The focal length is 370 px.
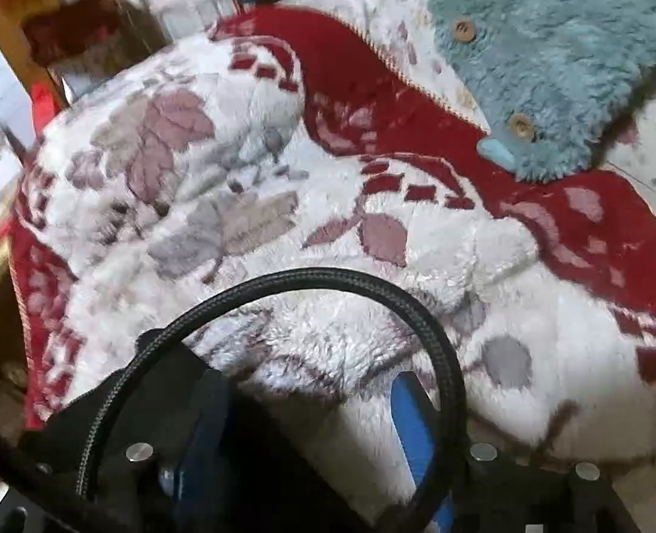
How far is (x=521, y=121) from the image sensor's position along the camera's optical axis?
0.25 meters

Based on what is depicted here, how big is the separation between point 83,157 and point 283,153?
0.24 m

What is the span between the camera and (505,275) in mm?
167

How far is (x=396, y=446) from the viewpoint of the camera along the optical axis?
128 millimetres

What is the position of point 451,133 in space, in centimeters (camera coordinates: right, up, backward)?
(11.5, 12.4, -31.6)

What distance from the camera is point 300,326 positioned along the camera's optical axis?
17.5 centimetres

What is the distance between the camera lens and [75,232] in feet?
1.08

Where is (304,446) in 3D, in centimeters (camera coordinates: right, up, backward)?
(-0.8, -7.2, -13.5)

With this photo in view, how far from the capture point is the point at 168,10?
100.3cm

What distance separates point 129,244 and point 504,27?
392 mm

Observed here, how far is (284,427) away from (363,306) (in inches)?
2.54

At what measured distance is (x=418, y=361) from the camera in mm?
150

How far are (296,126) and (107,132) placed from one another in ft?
0.73

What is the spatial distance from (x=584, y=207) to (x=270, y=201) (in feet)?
0.77

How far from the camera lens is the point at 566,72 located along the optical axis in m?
0.19

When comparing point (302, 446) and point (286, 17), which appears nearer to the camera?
point (302, 446)

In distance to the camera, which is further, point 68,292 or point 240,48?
point 240,48

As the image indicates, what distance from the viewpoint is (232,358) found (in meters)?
0.17

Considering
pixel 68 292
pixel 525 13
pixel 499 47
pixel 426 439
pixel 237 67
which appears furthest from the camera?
pixel 237 67

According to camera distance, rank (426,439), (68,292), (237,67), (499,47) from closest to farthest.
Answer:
(426,439), (499,47), (68,292), (237,67)

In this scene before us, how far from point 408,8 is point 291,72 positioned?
0.495 feet

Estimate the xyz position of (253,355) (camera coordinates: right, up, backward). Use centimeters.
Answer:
(-3.6, -4.3, -17.1)

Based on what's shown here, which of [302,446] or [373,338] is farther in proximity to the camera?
[373,338]
